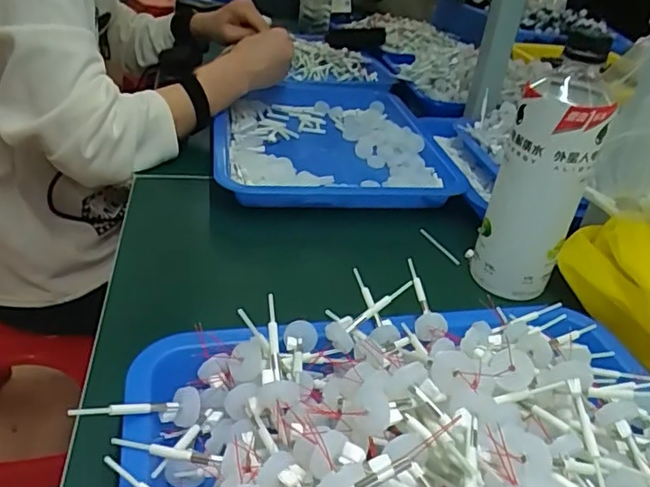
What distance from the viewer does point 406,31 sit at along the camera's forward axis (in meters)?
1.115

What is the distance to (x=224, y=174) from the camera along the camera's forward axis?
54.3 centimetres

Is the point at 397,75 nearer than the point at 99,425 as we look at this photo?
No

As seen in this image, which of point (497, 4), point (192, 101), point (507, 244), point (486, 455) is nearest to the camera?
point (486, 455)

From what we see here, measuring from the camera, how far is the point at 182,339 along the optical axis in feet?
1.170

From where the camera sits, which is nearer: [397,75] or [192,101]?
[192,101]

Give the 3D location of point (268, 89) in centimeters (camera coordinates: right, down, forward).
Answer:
(-7.7, -20.8, 76.4)

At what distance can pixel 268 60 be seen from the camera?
712mm

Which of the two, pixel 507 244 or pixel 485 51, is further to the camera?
pixel 485 51

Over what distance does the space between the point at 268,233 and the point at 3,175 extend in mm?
361

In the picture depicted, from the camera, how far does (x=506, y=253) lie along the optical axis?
0.467 meters

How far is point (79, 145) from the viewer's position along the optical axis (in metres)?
0.547

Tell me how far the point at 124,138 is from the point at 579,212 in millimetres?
460

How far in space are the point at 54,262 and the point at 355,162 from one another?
40.9 cm

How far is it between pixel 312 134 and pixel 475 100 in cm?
23.1

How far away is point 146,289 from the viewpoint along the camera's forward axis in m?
0.571

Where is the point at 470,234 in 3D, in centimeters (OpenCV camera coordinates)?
(14.0, -0.9, 54.3)

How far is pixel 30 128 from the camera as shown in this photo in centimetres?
53.2

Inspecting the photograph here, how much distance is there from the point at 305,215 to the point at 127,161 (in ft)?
0.629

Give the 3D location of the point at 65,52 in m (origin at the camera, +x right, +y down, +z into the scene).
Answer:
(-0.243, -0.179, 0.533)

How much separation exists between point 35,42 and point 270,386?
40.9 cm

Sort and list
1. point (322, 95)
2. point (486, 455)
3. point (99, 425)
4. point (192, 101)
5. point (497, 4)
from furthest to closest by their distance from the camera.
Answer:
point (322, 95)
point (497, 4)
point (192, 101)
point (99, 425)
point (486, 455)

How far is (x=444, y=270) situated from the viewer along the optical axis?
1.730 feet
